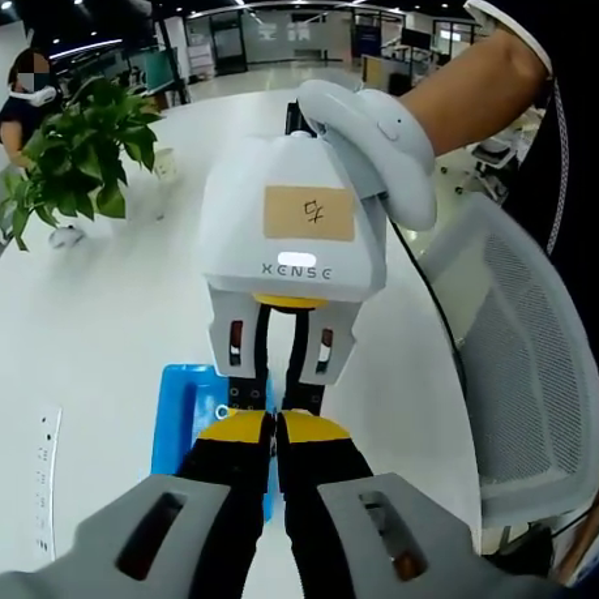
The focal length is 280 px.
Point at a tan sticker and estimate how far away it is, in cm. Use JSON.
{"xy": [296, 213], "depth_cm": 7.4}
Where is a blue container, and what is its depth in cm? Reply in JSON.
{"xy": [192, 389], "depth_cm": 31.8}
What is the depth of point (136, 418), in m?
0.299
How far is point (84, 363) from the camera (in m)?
0.351
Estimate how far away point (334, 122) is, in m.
0.072
